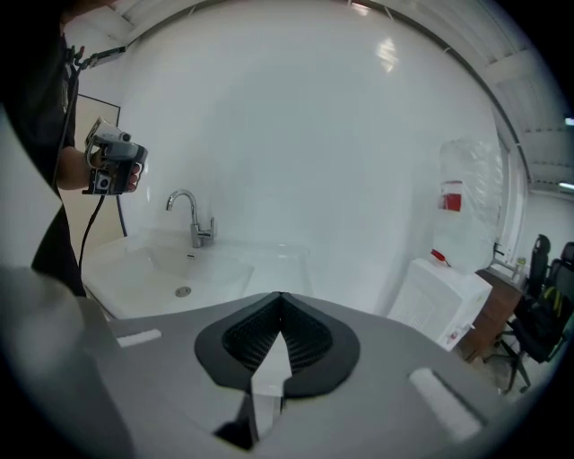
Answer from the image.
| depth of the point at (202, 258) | 51.3 cm |
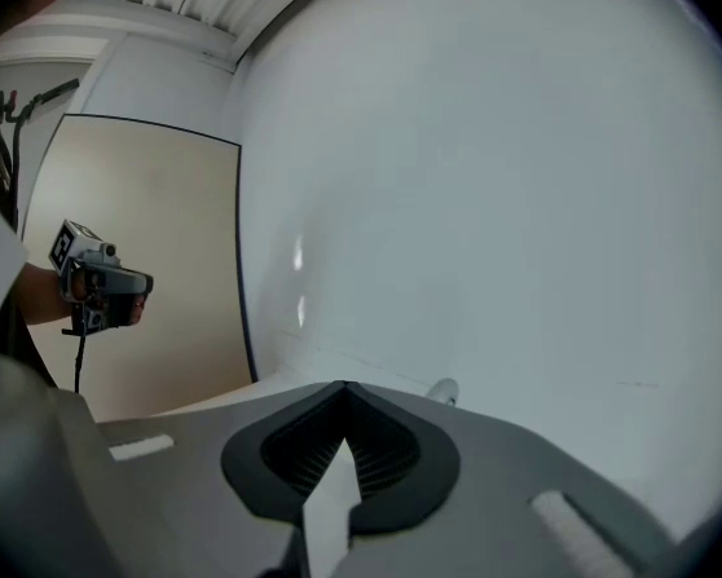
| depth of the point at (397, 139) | 34.7 cm |
